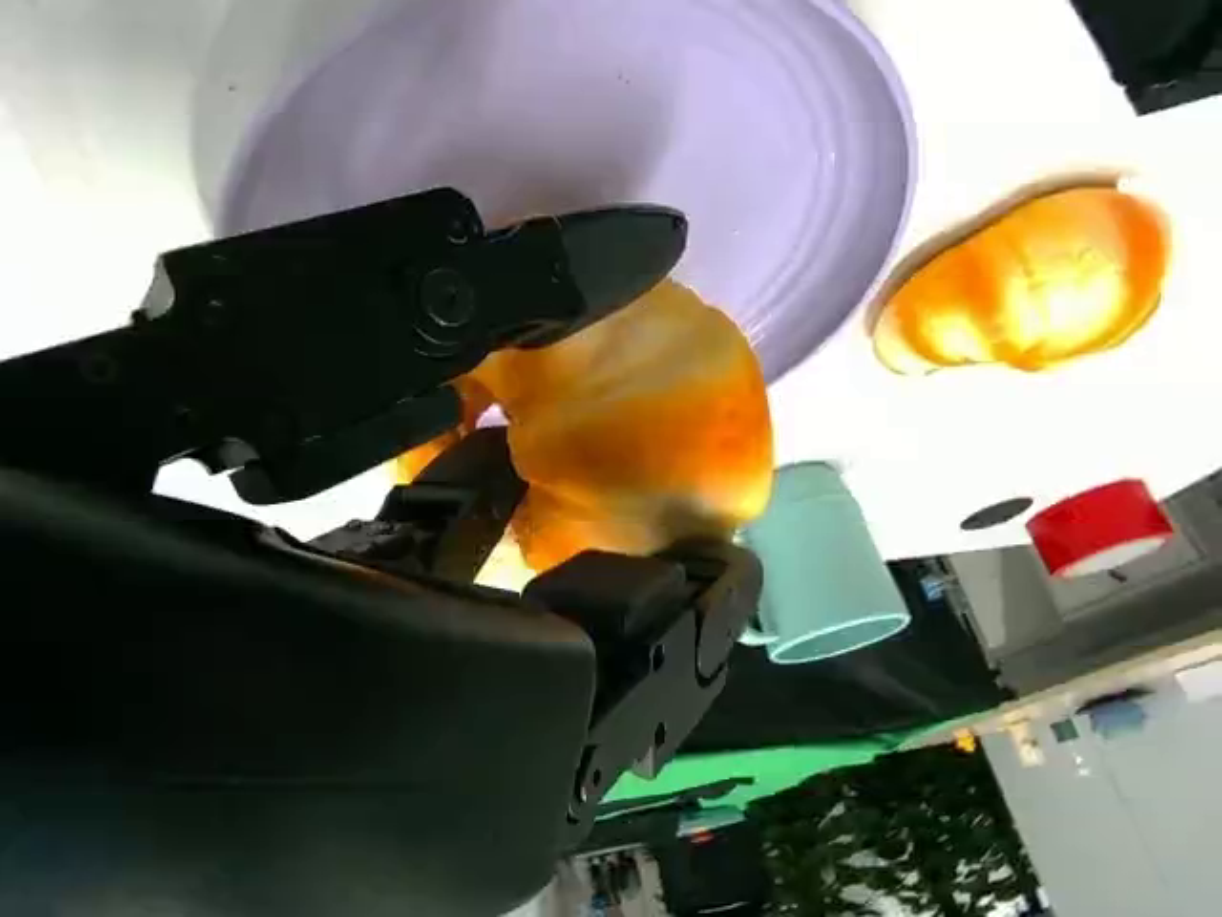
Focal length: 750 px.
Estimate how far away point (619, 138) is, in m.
0.20
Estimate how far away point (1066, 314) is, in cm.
26.5
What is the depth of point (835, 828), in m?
3.59
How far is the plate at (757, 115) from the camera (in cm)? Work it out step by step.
Real size ≈ 16.2 cm
Edge pixels: (321, 60), (903, 217)
Size in the image = sqrt((903 - 321)^2 + (217 - 60)^2) = 603 px
Distance from the camera = focal length * real size / size in the image = 750 * 16.2 / 603 = 20.1 cm
